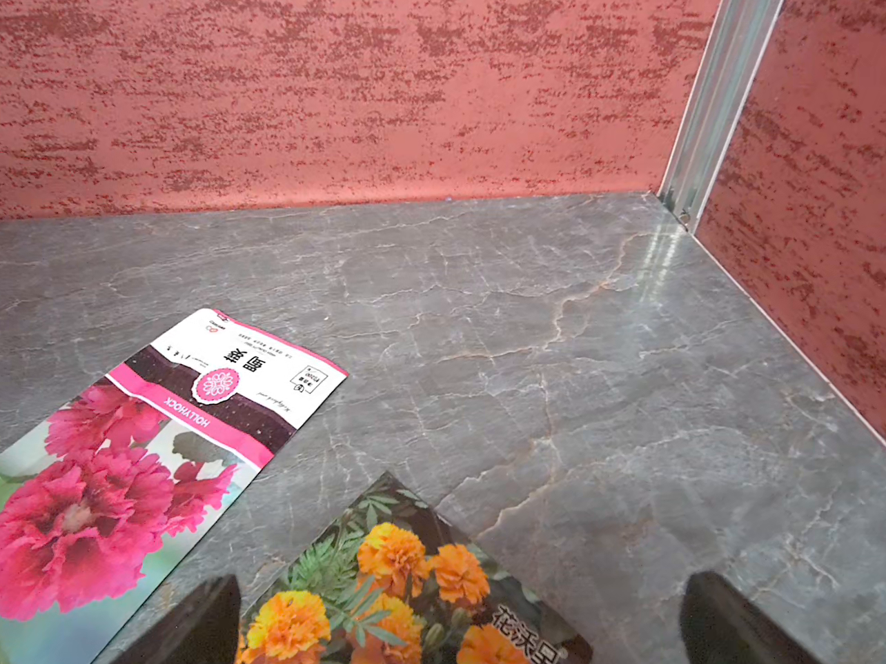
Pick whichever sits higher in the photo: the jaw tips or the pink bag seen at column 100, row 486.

the pink bag seen at column 100, row 486

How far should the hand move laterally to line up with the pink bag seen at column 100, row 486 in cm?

16.2 left

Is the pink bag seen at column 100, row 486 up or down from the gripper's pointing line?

down

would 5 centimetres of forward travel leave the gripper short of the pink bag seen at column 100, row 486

yes

